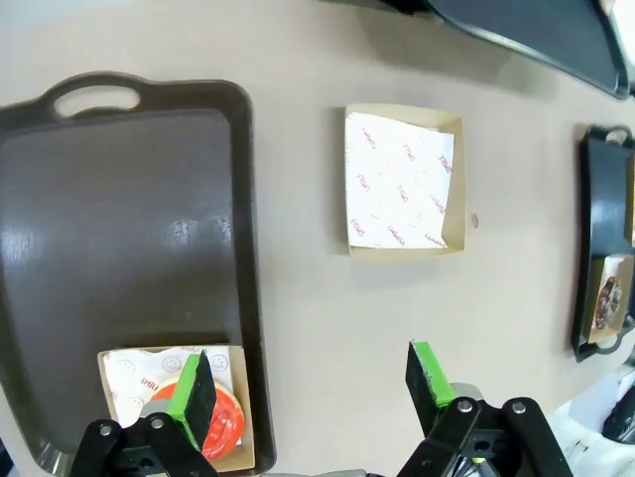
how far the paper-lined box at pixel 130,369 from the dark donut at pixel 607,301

The dark donut at pixel 607,301 lies at a distance from the paper-lined box at pixel 130,369 of about 26.2 inches.

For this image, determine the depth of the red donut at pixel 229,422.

From where the picture was taken, the red donut at pixel 229,422 is about 11.6 inches away.

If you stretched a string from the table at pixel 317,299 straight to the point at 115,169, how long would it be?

Going straight from the table at pixel 317,299 to the point at 115,169 covers 8.9 inches.

